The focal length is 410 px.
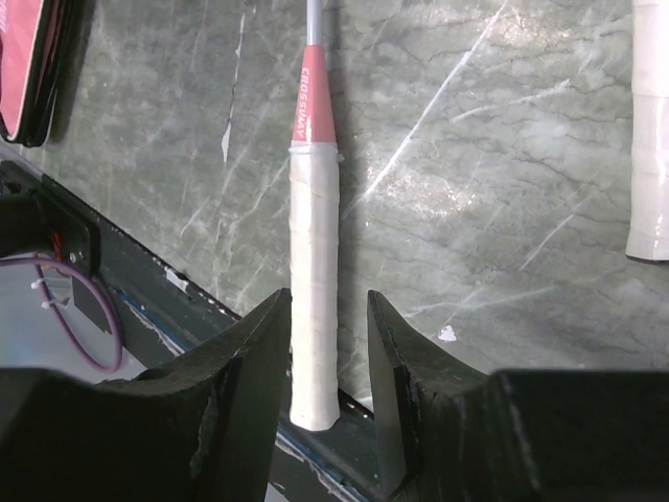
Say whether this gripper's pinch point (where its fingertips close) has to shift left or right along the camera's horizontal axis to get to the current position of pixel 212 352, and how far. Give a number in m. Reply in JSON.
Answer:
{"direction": "left", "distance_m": 0.023}

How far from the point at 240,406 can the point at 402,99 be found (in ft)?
0.51

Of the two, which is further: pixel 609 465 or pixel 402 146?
pixel 402 146

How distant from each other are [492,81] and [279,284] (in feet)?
0.55

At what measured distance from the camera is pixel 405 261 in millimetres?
208

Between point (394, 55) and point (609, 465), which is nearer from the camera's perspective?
point (609, 465)

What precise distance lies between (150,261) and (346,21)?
254 millimetres

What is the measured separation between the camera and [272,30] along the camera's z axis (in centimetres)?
22.3

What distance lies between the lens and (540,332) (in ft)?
0.58

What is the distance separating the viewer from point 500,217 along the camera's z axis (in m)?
0.18

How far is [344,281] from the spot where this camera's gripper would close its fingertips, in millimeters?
84

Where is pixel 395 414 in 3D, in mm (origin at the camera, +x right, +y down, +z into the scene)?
(9, 29, 72)

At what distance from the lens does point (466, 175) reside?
0.594 ft

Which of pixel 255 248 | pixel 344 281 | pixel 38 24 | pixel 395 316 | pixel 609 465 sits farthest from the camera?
pixel 38 24

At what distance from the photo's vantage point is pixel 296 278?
0.22 meters

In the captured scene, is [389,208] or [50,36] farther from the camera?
[50,36]

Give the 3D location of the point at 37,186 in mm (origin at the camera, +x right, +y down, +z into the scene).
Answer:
(-322, -66, 427)

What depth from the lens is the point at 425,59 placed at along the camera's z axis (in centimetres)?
18.0

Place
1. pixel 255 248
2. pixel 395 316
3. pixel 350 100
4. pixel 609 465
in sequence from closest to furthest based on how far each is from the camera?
pixel 609 465, pixel 395 316, pixel 350 100, pixel 255 248

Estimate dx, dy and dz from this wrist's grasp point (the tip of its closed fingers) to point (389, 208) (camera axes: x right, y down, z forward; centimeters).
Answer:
(2.9, -3.9, 5.7)

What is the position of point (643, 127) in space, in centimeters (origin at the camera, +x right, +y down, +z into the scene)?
(9.4, -3.8, 12.7)

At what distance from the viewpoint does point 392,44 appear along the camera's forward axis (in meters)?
0.19

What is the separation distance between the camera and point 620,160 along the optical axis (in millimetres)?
148

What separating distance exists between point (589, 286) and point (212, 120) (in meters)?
0.23

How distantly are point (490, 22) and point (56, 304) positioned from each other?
1.739ft

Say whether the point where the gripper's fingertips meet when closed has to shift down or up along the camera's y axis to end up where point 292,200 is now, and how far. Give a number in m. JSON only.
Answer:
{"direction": "up", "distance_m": 0.043}

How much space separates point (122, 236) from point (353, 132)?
10.19 inches
